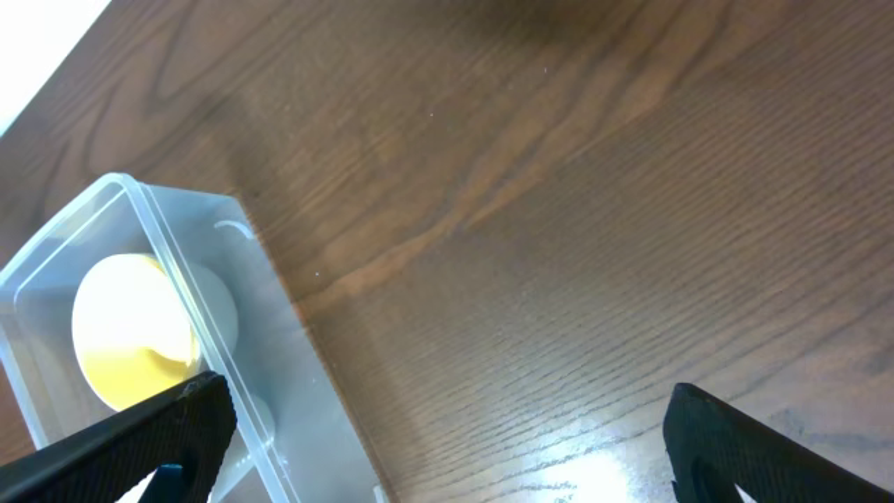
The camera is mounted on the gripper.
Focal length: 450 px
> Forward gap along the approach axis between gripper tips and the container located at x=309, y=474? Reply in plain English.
18 cm in the pointing direction.
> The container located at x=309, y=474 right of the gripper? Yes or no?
no
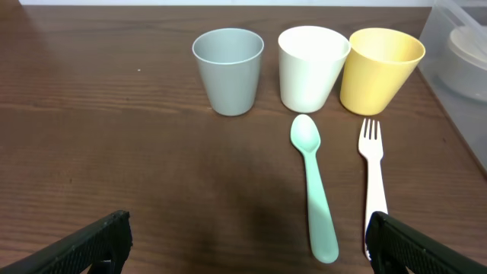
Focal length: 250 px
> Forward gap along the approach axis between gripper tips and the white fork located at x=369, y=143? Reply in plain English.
18 cm in the pointing direction.
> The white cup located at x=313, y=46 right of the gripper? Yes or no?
yes
